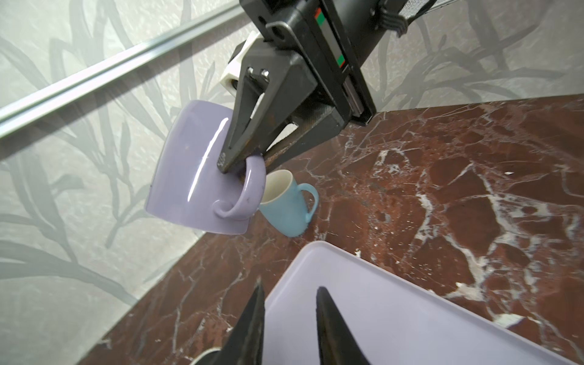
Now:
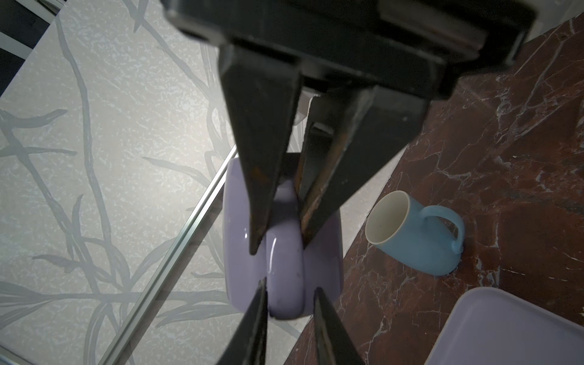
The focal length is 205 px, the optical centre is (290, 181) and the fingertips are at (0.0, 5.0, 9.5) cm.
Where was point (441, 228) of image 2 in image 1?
[303, 202]
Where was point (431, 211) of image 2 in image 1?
[304, 187]
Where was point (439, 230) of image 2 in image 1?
[302, 203]
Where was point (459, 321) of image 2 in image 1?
[299, 262]
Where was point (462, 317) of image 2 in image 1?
[302, 258]
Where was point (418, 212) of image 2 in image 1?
[296, 186]
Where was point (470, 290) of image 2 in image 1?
[310, 243]
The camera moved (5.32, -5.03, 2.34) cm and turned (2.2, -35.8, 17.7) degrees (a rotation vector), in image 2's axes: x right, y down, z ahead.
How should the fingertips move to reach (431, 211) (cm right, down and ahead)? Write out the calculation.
Match in image 1: (304, 187)
Lens distortion: small
Corrected for the turn = (304, 187) rotated by (-2.2, 35.8, -17.7) degrees = (461, 168)
Disparity in y = 168 - 211 = -43 px
Pixels from centre = 168 - 181 = -13 px
Depth = (focal length · move down - pixels from centre · move ahead) / disparity = (205 · (-5.03) - (-13) · 2.34) / (-43) = (-1031.15 - (-30.42)) / (-43) = -1000.73 / (-43) = 23.3 cm
Right of the camera ≈ 16.0 cm
Down from the camera ≈ 3.2 cm
Offset = (right, down, depth) - fingertips = (16.0, 3.2, 23.3) - (0.0, 5.0, 9.5) = (16.0, -1.8, 13.8) cm
Would closing now pinch that exact spot? no
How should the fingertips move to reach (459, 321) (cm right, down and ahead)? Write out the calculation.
Match in image 1: (299, 262)
Lens distortion: small
Corrected for the turn = (299, 262) rotated by (-2.2, 35.8, -17.7) degrees = (491, 266)
Disparity in y = 266 - 321 = -55 px
Pixels from centre = 266 - 181 = 85 px
Depth = (focal length · move down - pixels from centre · move ahead) / disparity = (205 · (-5.03) - 85 · 2.34) / (-55) = (-1031.15 - 198.9) / (-55) = -1230.05 / (-55) = 22.4 cm
Right of the camera ≈ 18.5 cm
Down from the camera ≈ 14.4 cm
Offset = (right, down, depth) - fingertips = (18.5, 14.4, 22.4) - (0.0, 5.0, 9.5) = (18.5, 9.4, 12.9) cm
Would closing now pinch that exact spot? no
